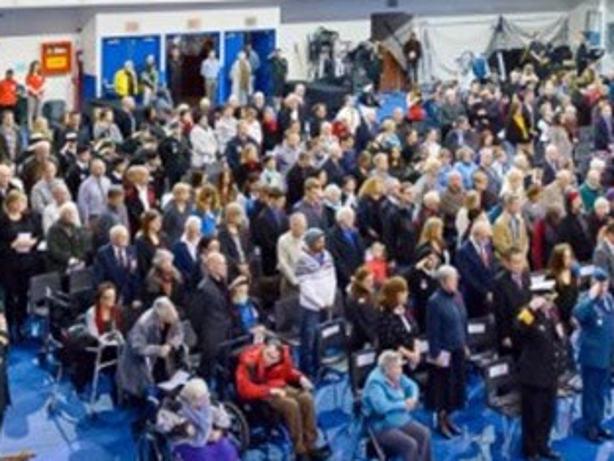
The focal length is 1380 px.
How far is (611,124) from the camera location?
22218mm

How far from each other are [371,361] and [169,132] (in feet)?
32.5

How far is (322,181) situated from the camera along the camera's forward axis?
53.6 feet

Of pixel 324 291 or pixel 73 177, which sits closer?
pixel 324 291

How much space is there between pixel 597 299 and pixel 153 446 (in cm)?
379

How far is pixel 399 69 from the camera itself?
35.3 meters

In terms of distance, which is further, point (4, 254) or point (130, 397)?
point (4, 254)

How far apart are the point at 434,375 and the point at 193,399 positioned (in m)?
2.52

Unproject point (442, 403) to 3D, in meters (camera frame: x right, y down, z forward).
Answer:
(1.17, 1.50, 11.91)

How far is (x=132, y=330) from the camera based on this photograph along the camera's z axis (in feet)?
38.2

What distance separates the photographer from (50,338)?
1369 centimetres

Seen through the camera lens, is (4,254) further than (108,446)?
Yes

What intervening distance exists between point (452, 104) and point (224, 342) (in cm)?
1356

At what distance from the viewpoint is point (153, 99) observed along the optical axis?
26.3 meters

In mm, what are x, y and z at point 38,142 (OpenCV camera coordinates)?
(-3256, -1079, 17138)

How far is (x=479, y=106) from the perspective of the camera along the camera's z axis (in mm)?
24029

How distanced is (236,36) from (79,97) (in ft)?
13.2

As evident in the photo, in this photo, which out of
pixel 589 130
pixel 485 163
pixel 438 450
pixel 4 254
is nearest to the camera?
pixel 438 450

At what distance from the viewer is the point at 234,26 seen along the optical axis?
3133 cm

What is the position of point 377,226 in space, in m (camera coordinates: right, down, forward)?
(0.77, -0.04, 15.02)

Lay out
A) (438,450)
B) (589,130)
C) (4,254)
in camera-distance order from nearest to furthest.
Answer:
(438,450)
(4,254)
(589,130)

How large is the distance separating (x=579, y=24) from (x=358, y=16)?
7232mm

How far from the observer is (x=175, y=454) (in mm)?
10349
